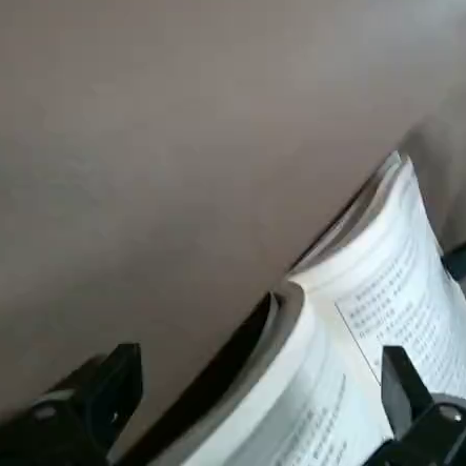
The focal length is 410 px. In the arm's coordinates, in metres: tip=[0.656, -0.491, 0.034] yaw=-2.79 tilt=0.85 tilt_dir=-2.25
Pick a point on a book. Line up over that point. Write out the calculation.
Book: at (371, 287)
Where the gripper would land: (264, 351)
Offset right in the image ≈ 0.082 m
Offset up in the image ≈ 0.031 m
Image right, in the arm's axes = (cos(yaw), sin(yaw)) = (cos(-2.79), sin(-2.79)) = (-0.939, -0.344)
Image up, in the arm's axes = (-sin(yaw), cos(yaw)) = (0.344, -0.939)
Move = offset right × image right + offset up × image up = 0.082 × (-0.939, -0.344) + 0.031 × (0.344, -0.939) = (-0.066, -0.057) m
New position = tip + move = (0.656, -0.491) + (-0.066, -0.057) = (0.590, -0.548) m
Length of the move = √((-0.066)² + (-0.057)²) = 0.087 m
Lined up to begin with (within 0.02 m)? 0.087 ≥ 0.02, so no
